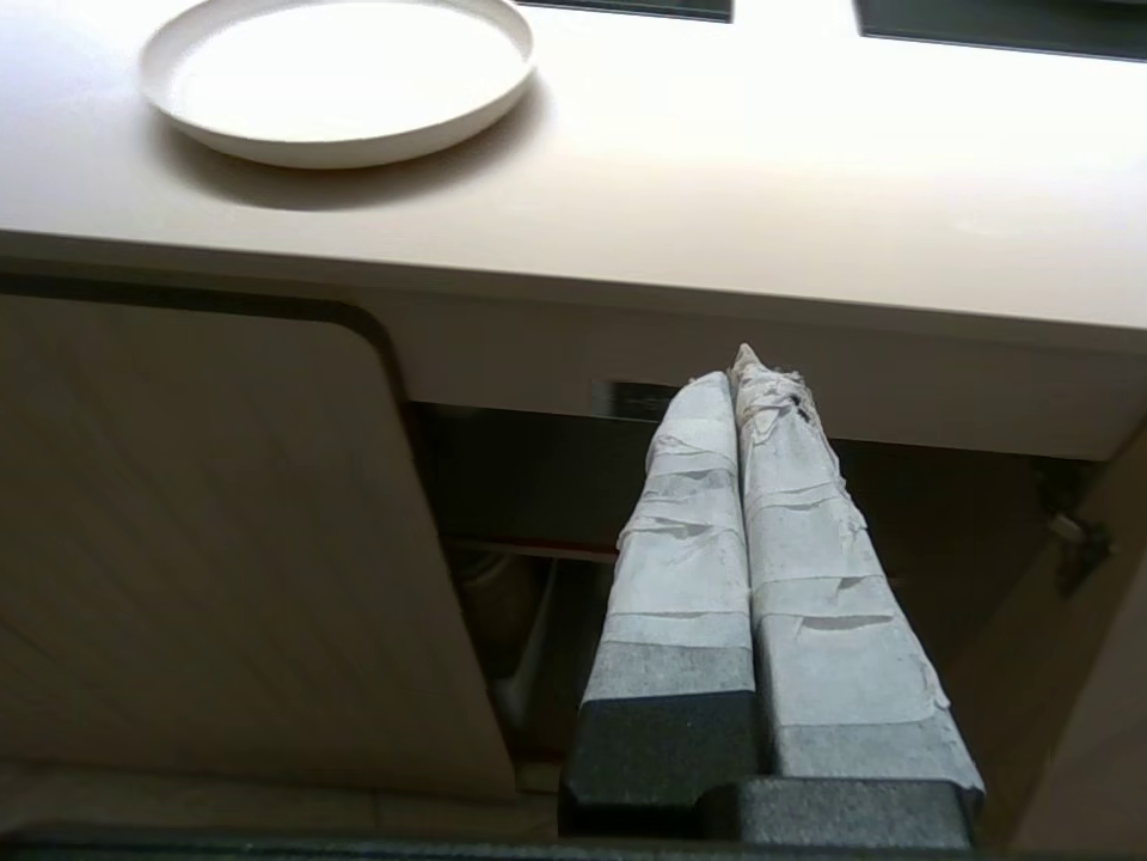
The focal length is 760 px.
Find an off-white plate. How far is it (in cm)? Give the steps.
Pixel: (299, 81)
Edge pixels: (141, 84), (526, 84)
Span in pixels = 526 − 141 = 385 px
Physical span ≈ 18.1 cm
Distance from the camera = focal length × physical span ÷ span in pixels = 760 × 18.1 ÷ 385 = 35.7 cm
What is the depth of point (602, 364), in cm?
38.2
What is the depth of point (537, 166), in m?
0.376
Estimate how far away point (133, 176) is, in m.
0.342
